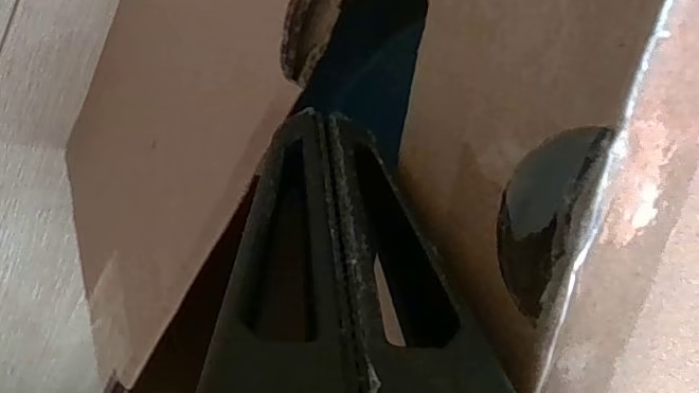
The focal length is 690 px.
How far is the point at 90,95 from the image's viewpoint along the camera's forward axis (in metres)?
0.27

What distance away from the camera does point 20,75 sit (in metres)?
0.25

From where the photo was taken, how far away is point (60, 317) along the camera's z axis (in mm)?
368

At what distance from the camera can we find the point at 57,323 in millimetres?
372

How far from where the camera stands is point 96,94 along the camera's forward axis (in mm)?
260

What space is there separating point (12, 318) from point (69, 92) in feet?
0.51

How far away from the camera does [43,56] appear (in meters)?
0.25

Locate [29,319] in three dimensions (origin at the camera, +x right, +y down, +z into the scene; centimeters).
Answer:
(-17.6, 6.7, 36.0)

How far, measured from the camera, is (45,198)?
0.992 ft

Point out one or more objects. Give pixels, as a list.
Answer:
- dark navy shoe (374, 71)
- box wall (209, 39)

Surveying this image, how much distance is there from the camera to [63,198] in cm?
30.7

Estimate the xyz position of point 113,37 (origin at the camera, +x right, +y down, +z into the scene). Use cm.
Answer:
(-9.0, -6.1, 25.0)
